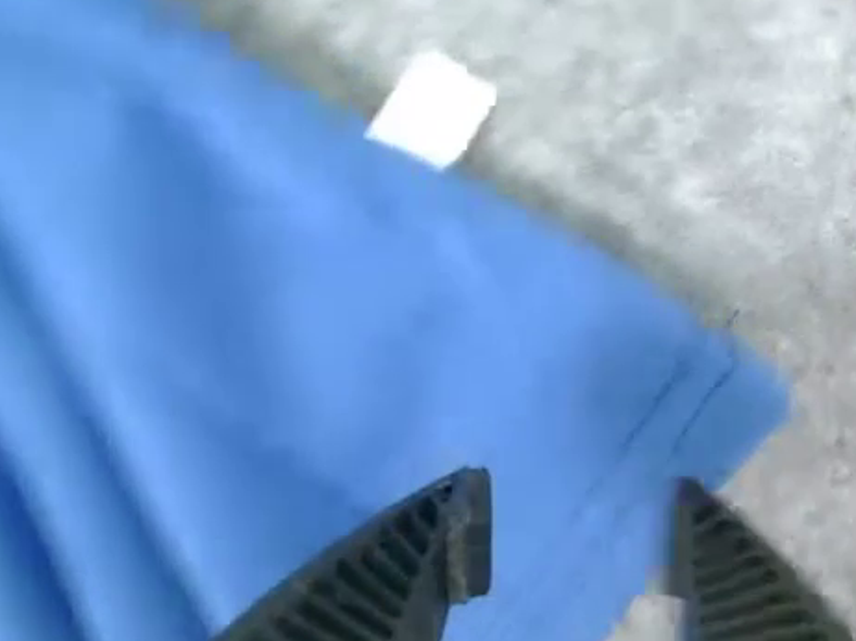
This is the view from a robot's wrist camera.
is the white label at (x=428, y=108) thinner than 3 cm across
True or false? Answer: true
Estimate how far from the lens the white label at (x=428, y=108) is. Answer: The depth is 14.1 cm.
